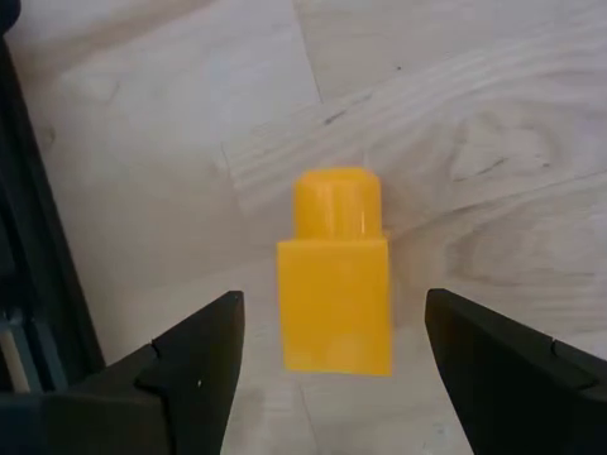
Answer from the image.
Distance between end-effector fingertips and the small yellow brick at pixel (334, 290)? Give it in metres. Around 0.011 metres, I'd say.
